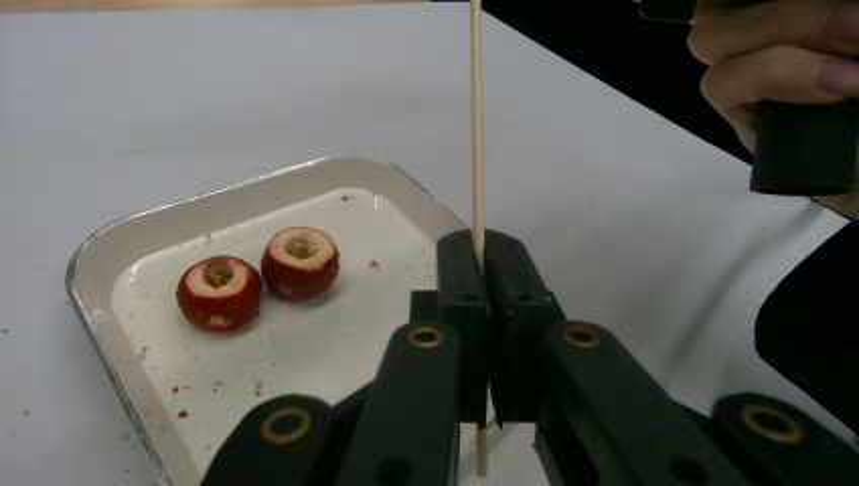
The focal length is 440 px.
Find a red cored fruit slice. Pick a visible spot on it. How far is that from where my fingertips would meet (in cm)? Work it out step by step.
Where the fingertips would meet: pixel (469, 268), depth ~ 11.2 cm
Red cored fruit slice: pixel (219, 290), depth ~ 15.8 cm
Forward = object depth - fingertip depth = 15.8 - 11.2 = 4.6 cm
Right of the fingertips ~ -8.6 cm
Down from the fingertips ~ 1.1 cm
Straight-line distance = sqrt(forward**2 + right**2 + down**2) = sqrt(4.6**2 + (-8.6)**2 + 1.1**2) = 9.8 cm
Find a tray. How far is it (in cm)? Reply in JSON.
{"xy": [191, 375], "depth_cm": 15.2}
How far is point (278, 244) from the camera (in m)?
0.176
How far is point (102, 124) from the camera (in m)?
0.236
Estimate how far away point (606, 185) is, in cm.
31.7
